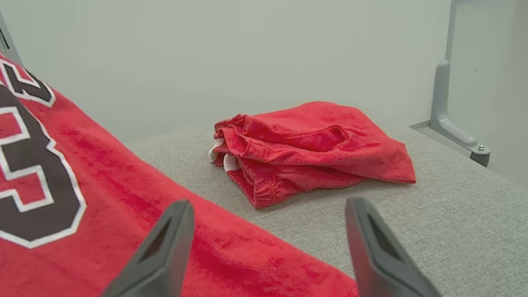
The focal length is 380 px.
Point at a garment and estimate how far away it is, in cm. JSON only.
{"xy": [291, 151], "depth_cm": 30.6}
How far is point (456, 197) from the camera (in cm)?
32.1
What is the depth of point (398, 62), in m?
0.970
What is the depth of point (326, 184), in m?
0.326
